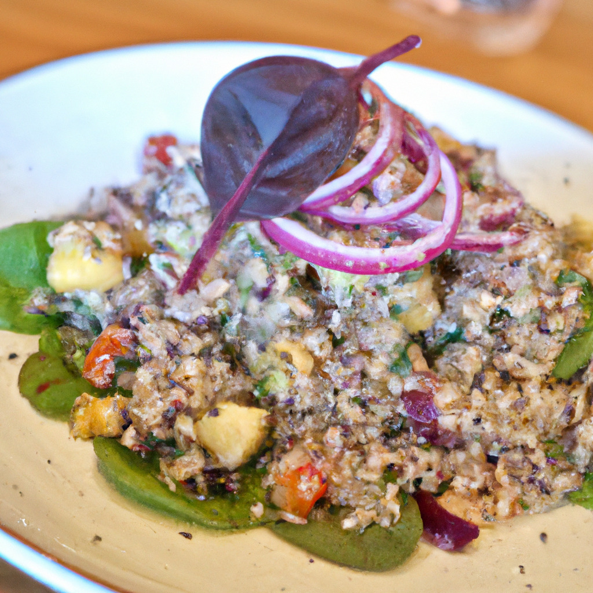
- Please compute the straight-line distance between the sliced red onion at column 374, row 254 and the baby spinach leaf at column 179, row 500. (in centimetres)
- Approx. 7 cm.
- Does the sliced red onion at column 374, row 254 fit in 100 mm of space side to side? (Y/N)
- Y.
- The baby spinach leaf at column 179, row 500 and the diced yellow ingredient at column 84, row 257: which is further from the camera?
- The diced yellow ingredient.
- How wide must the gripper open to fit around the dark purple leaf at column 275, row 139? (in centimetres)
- Approx. 3 cm.
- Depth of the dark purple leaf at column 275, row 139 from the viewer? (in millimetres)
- Approx. 152 mm.
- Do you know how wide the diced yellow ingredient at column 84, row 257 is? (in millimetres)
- Approx. 19 mm.
